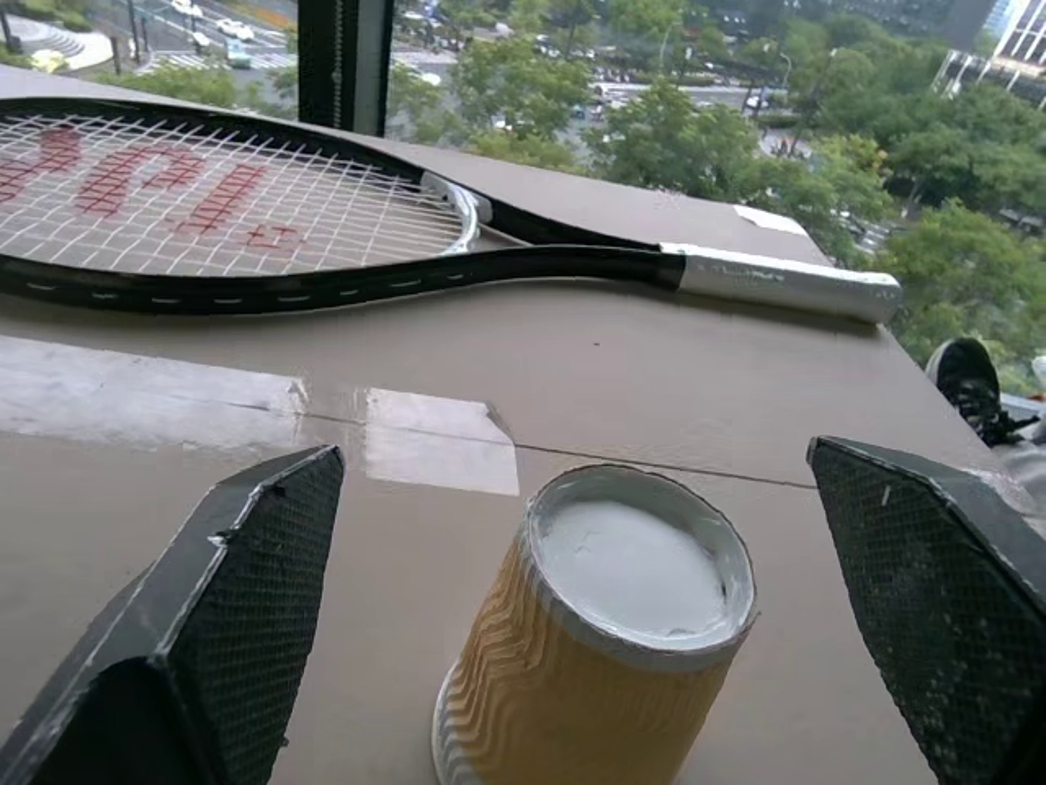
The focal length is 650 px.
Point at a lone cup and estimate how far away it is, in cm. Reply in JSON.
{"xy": [595, 646], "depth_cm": 12.0}
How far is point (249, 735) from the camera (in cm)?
6.9
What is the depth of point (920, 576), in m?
0.07
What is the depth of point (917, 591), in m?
0.07
